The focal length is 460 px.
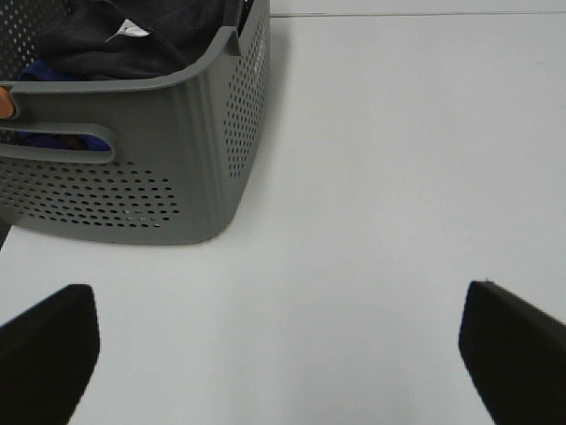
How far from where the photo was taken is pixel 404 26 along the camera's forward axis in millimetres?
658

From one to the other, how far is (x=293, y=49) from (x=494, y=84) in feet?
0.855

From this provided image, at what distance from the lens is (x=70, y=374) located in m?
0.107

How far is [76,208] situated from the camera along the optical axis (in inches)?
15.15

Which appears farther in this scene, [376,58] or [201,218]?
[376,58]

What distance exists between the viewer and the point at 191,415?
338mm

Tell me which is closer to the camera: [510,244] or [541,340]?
[541,340]

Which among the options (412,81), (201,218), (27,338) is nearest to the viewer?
(27,338)

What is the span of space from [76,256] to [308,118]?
0.288 meters

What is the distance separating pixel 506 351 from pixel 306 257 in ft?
1.039

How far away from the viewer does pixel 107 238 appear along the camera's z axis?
1.381ft

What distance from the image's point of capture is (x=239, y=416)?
338 millimetres

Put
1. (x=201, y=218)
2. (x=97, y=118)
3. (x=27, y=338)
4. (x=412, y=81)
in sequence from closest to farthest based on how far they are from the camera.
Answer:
(x=27, y=338)
(x=97, y=118)
(x=201, y=218)
(x=412, y=81)

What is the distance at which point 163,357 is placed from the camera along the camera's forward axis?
1.196 ft

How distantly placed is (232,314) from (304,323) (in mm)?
61

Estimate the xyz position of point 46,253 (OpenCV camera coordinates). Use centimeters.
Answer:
(-21.7, 3.7, 42.6)

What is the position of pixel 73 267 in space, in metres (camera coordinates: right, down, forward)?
(-0.187, 0.049, 0.416)

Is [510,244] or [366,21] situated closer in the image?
[510,244]

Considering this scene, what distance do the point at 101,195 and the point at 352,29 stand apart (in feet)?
1.483

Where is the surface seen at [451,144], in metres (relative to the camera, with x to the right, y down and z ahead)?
(0.185, -0.075, 0.506)

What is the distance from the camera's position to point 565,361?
0.277 feet

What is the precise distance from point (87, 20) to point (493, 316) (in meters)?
0.436

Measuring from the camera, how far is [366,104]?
0.551 metres
